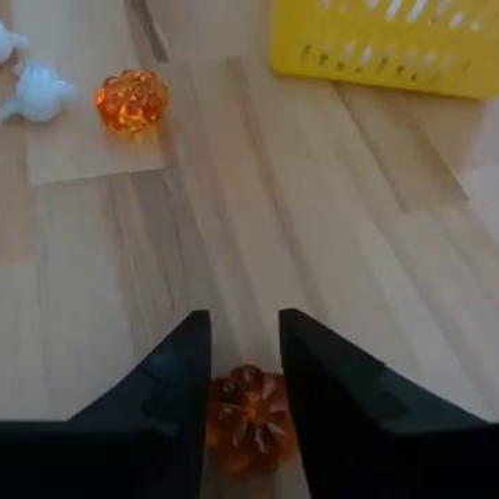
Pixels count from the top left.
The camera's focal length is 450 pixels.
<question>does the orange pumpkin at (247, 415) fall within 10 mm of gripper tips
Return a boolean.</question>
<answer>False</answer>
